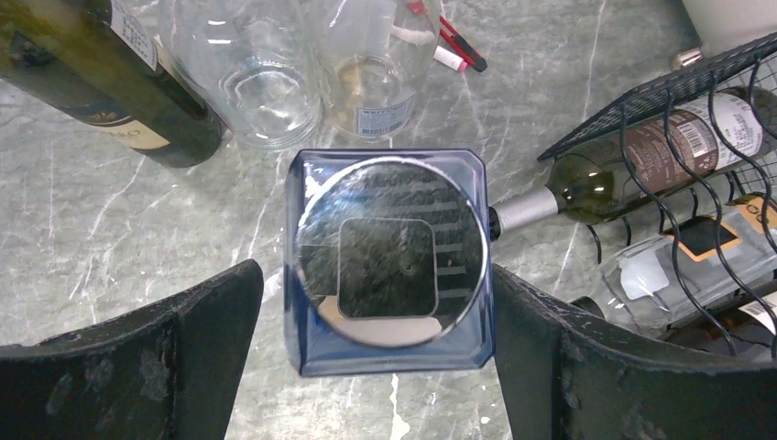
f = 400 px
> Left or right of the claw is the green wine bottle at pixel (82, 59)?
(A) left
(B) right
(A)
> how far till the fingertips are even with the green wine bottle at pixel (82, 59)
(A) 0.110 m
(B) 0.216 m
(A)
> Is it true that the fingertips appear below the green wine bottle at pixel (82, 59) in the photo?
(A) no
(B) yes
(B)
